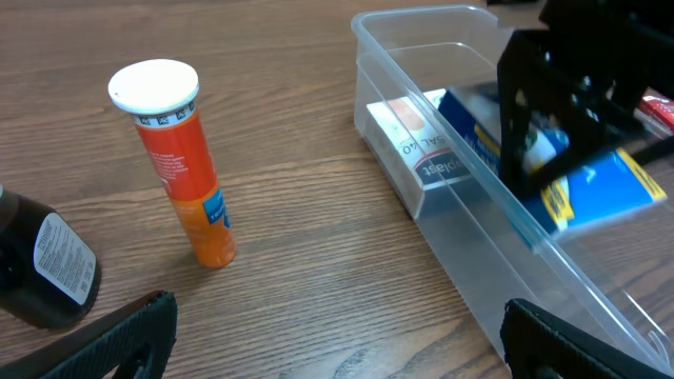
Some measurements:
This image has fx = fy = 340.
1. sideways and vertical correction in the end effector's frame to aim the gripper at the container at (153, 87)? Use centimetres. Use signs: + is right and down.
(-7.2, -5.0)
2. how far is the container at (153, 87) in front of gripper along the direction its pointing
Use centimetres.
6.6
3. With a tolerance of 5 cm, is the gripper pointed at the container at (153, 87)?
no
